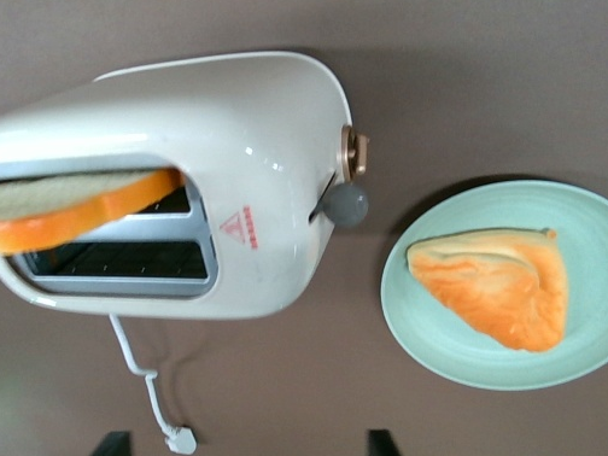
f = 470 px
(1) Should a planner that only sees the left half of the picture be able to grasp the green plate at pixel (603, 249)?
Solution: No
(2) Which way, left or right in the camera view, would the cream-white toaster at pixel (253, 128) need to slide to close the horizontal gap with the toaster button at pixel (345, 204)?
Solution: Right
(3) If I'm looking into the lens and want the toaster button at pixel (345, 204) moved next to the cream-white toaster at pixel (253, 128), do I move it to my right or left?
Solution: Right
(4) Relative to the green plate at pixel (603, 249), is steering to the right a move toward or away from it?
Solution: Toward
(5) Scanning upward from the bottom edge of the image, which of the toaster button at pixel (345, 204) or the cream-white toaster at pixel (253, 128) do you hit last?
Solution: The cream-white toaster
